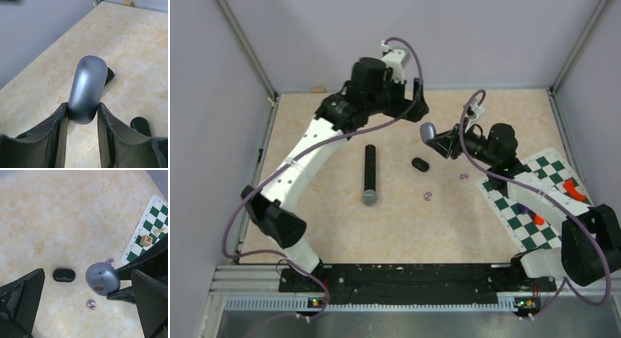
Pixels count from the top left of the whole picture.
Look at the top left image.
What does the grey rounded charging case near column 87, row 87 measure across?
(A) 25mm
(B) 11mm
A
